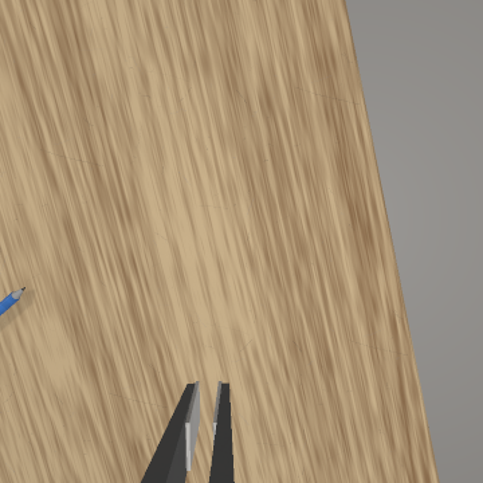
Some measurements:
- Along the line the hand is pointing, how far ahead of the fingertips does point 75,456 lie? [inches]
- 6.5 in
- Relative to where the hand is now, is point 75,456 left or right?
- Left
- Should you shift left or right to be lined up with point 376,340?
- Right
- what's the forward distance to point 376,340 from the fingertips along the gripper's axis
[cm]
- 16.0 cm
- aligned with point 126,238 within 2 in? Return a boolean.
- False
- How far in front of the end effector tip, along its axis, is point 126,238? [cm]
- 16.6 cm
